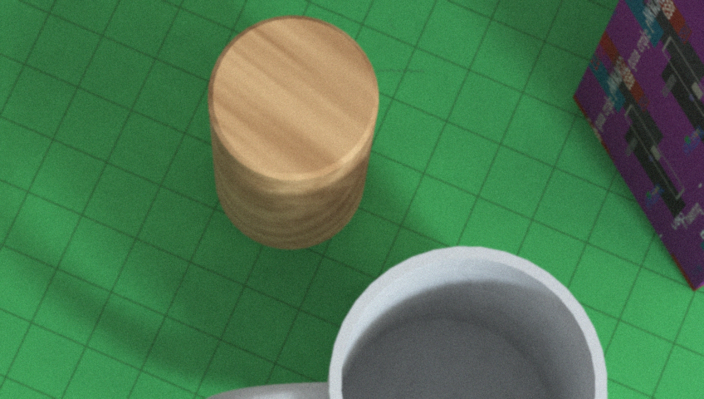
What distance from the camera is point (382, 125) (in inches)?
27.46

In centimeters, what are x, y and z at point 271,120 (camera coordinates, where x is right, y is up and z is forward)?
(-2.1, 2.0, 60.4)

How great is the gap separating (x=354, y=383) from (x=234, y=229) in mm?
58

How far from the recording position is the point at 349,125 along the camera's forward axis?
0.604 meters

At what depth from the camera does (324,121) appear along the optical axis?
60.4 cm

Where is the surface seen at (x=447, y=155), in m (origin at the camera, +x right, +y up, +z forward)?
(0.028, 0.013, 0.696)

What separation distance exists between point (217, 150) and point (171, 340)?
81mm

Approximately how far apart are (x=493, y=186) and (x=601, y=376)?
119 millimetres

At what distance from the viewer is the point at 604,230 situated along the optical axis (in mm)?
693

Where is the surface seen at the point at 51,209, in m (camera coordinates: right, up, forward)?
(-0.088, -0.003, 0.688)

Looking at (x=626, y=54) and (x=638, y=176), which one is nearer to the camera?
(x=626, y=54)

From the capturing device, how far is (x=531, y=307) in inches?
24.52

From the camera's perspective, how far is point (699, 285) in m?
0.680

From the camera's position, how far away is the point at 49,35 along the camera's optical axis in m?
0.700

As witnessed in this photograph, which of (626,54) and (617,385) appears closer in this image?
(626,54)

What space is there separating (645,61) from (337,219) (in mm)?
105

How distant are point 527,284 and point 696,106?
62 millimetres

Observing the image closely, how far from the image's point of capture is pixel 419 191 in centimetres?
69.3

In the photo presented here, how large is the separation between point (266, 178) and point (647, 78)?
4.12 inches

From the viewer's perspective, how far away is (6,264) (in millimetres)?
684
